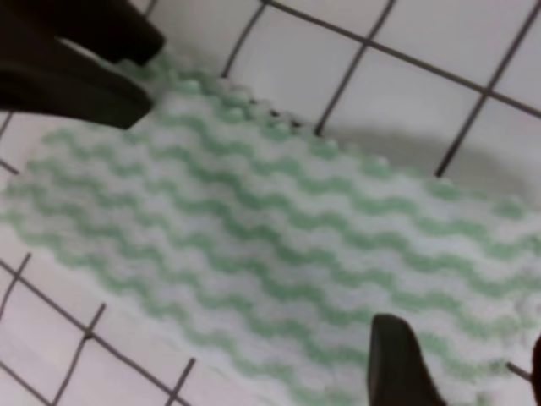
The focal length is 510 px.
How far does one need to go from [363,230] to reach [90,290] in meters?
0.122

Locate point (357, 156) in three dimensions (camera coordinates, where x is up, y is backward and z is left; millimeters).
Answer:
(24, -204, -38)

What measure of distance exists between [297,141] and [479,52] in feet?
0.246

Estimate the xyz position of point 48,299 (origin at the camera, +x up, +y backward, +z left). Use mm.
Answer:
(-38, -243, 100)

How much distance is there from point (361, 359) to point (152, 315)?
88 millimetres

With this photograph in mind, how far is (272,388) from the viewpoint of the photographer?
0.204 m

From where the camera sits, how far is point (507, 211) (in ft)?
0.611

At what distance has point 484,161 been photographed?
0.190 metres

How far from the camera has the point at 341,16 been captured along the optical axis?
8.30 inches

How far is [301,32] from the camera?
215 mm

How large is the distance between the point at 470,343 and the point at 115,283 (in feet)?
0.474

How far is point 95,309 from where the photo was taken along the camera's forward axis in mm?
236

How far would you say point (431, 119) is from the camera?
0.197 metres

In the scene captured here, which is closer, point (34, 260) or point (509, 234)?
point (509, 234)

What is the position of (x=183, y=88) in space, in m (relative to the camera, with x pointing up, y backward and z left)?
(0.056, -0.222, 0.034)

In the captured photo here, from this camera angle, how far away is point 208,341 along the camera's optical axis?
21.0 cm

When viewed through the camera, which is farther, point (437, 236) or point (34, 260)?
point (34, 260)

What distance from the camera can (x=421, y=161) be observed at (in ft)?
0.648

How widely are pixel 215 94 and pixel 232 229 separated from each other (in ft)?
0.193

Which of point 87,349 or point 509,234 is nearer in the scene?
point 509,234

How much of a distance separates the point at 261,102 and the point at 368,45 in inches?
1.91
